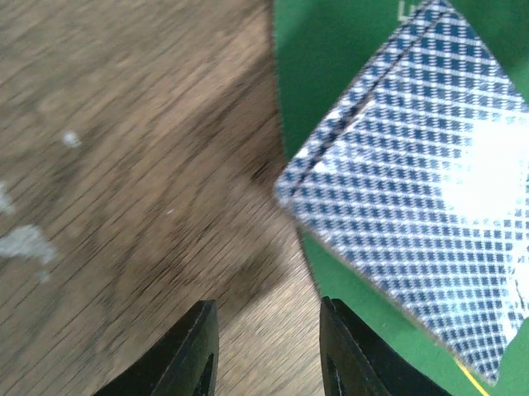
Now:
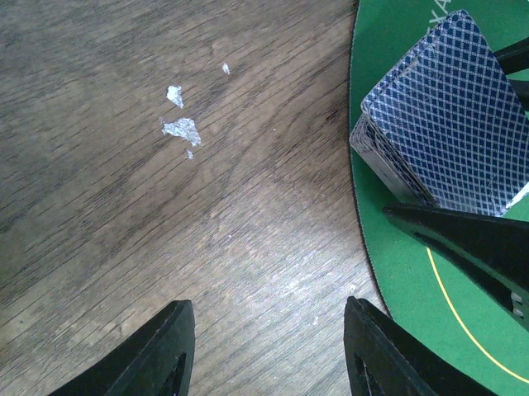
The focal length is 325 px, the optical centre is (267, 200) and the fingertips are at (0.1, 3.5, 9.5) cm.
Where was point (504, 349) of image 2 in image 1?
out of view
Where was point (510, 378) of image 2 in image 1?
out of view
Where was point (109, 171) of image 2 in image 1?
out of view
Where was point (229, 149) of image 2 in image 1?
[104, 255]
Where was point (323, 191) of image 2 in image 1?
[264, 280]
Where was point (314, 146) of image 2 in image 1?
[239, 221]
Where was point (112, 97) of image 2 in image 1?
out of view
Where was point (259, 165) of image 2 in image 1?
[157, 266]
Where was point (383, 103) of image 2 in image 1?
[319, 185]
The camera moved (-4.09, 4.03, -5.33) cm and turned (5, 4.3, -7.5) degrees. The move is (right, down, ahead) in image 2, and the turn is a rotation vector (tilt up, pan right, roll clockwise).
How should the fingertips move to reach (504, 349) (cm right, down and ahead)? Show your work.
In image 1: out of view, so can't triangulate
Depth by eye ≈ 21.2 cm
Right of the camera ≈ 15.6 cm
Down from the camera ≈ 9.8 cm
From the fingertips = (right, down, depth) - fingertips = (15.6, 9.8, 21.2) - (0.1, 3.5, 9.5) = (15.5, 6.3, 11.7) cm
Is that point where the fingertips would close? no
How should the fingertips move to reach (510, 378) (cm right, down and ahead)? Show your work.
In image 1: out of view, so can't triangulate
Depth by eye ≈ 21.7 cm
Right of the camera ≈ 16.4 cm
Down from the camera ≈ 12.0 cm
From the fingertips = (right, down, depth) - fingertips = (16.4, 12.0, 21.7) - (0.1, 3.5, 9.5) = (16.3, 8.5, 12.2) cm
Is that point where the fingertips would close? no
